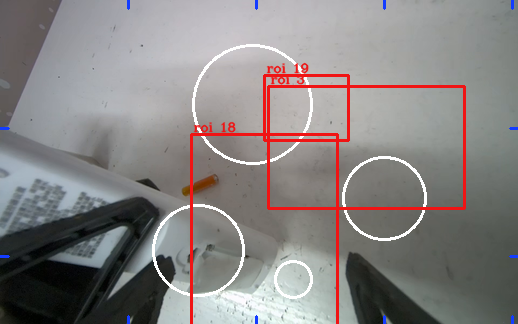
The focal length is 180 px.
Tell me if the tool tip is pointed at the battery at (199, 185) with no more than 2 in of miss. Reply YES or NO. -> NO
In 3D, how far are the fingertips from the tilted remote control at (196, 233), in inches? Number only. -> 1.8
